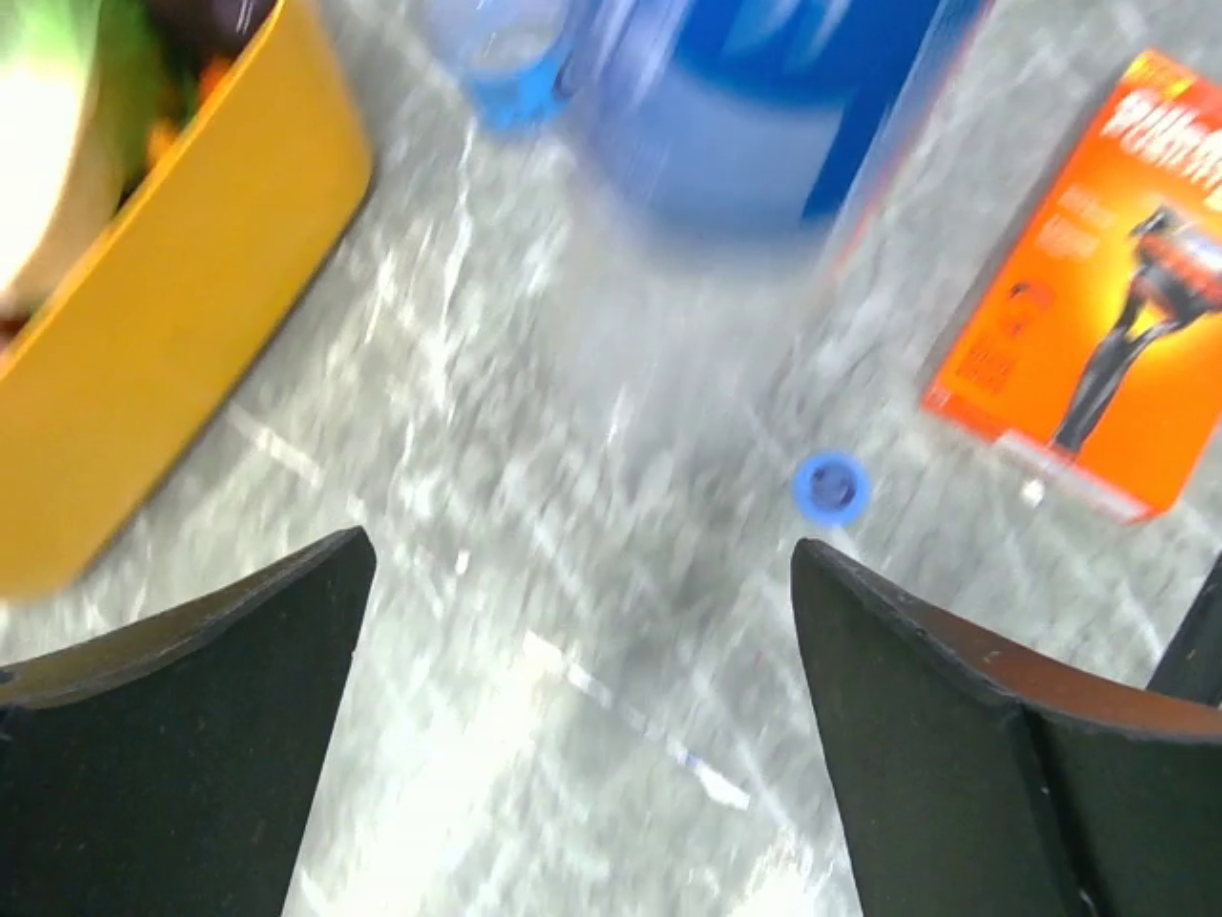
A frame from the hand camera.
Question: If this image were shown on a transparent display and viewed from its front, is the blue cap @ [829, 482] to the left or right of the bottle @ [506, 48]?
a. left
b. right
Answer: b

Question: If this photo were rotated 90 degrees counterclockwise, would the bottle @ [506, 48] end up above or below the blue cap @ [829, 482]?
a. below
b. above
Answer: a

